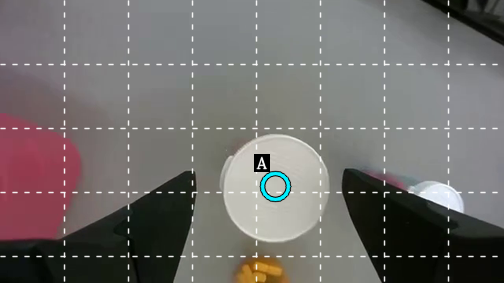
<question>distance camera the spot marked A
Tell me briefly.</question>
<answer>I'd estimate 4.3 inches.</answer>
